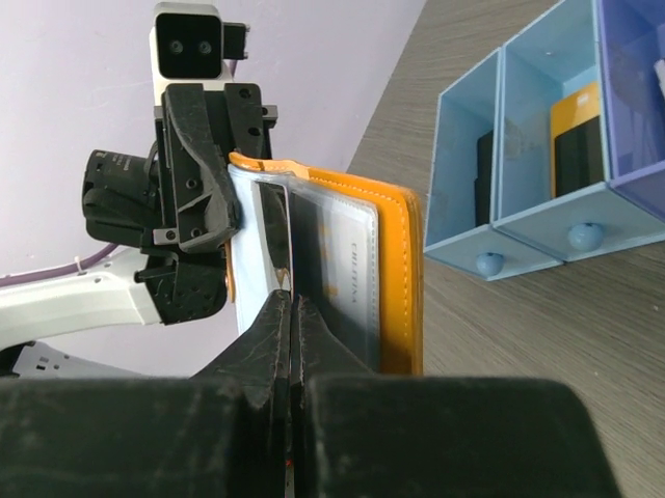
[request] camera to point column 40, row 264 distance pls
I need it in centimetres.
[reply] roughly 68.4 centimetres
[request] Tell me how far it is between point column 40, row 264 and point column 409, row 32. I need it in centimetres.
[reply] roughly 71.6 centimetres
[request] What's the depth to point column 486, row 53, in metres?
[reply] roughly 0.516 metres
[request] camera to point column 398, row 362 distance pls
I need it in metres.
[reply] roughly 0.116 metres
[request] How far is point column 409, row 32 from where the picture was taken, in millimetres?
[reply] roughly 762 millimetres
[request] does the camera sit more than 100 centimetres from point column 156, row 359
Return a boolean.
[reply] false
